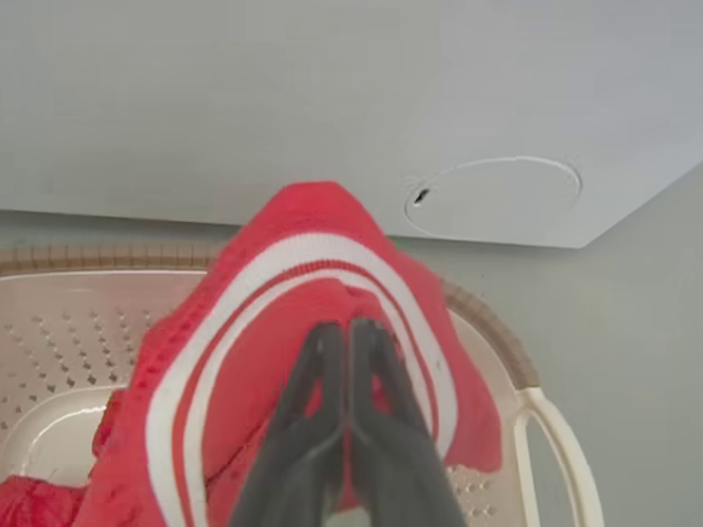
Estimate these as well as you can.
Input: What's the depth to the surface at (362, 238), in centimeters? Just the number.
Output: 13.4
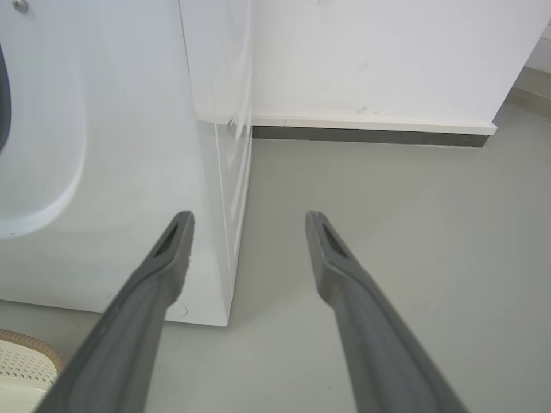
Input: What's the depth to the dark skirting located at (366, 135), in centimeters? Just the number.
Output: 85.0
